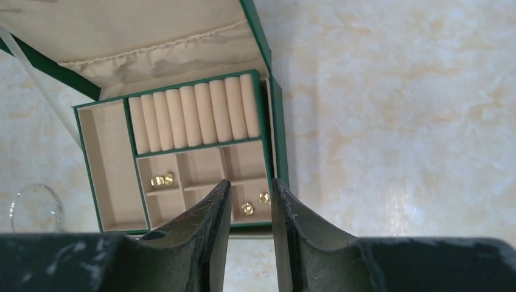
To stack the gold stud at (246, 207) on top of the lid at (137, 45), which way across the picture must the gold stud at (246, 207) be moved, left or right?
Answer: left
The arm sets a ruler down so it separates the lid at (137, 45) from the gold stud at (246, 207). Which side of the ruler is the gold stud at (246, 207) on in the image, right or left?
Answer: right
